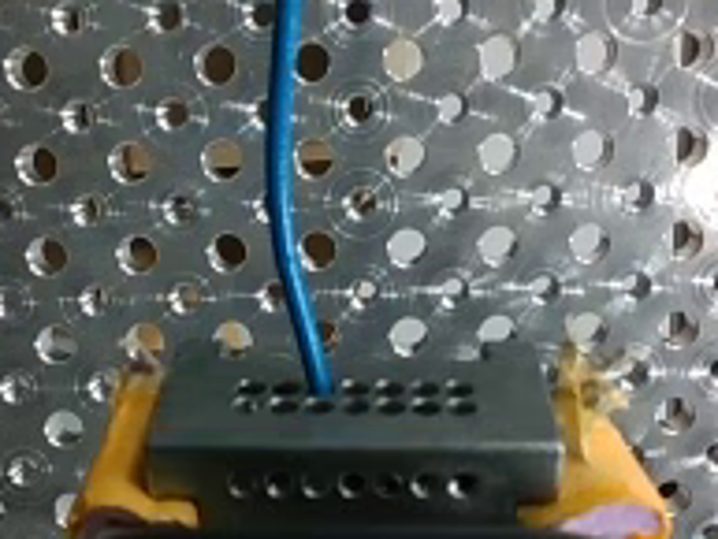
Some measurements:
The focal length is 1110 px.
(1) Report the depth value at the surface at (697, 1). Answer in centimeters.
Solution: 24.4 centimeters.
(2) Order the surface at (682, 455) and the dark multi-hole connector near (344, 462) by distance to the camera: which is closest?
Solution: The dark multi-hole connector near (344, 462).
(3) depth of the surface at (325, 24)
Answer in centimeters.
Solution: 24.5 centimeters.
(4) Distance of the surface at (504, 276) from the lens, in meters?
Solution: 0.253 meters.
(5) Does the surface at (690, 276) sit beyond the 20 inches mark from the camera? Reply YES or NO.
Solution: NO.
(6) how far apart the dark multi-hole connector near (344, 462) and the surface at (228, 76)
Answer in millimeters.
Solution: 152 millimeters.
